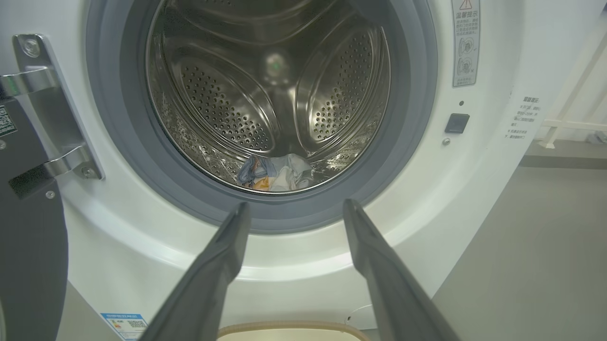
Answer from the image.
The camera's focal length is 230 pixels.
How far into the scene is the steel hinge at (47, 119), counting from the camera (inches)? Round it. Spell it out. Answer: eight inches
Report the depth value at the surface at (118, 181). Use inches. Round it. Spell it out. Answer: ten inches
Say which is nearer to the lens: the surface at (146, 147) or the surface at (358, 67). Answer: the surface at (146, 147)
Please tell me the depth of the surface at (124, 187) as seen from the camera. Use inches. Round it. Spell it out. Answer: ten inches
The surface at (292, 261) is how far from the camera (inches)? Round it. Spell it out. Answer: fourteen inches
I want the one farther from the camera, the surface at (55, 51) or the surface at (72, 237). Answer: the surface at (72, 237)
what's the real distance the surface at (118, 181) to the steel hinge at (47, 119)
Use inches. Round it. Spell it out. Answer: three inches
